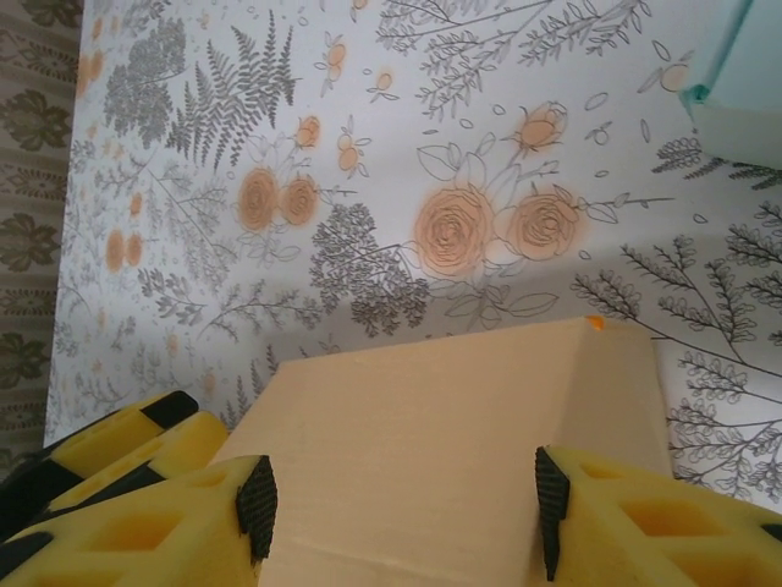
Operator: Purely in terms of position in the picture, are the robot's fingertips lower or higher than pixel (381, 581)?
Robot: higher
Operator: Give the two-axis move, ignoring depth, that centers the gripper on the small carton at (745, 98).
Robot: right by 83 mm / up by 66 mm
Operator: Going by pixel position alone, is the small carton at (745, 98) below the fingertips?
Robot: no
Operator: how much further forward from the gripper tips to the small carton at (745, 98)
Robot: 51 mm
